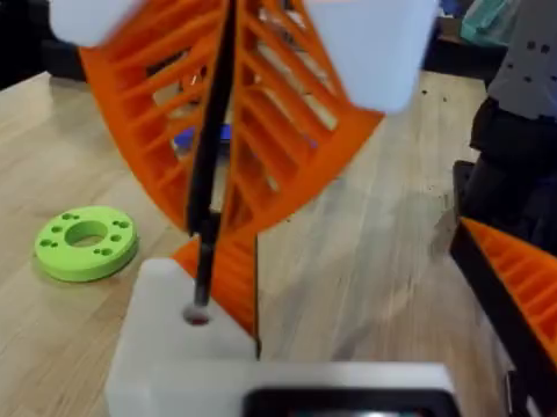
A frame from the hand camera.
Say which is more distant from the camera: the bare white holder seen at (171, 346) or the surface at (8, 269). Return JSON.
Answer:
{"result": "surface at (8, 269)"}
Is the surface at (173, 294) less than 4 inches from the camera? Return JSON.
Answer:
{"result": false}
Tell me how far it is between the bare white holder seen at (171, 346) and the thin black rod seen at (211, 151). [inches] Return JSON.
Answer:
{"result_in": 2.4}
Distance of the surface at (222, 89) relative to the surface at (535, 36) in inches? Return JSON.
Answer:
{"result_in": 13.4}
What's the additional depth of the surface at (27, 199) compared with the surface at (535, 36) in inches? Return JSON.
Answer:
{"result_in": 3.2}
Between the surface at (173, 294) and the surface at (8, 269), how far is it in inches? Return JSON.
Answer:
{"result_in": 12.2}
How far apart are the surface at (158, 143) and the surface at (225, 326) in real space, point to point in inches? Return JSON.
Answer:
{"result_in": 2.5}
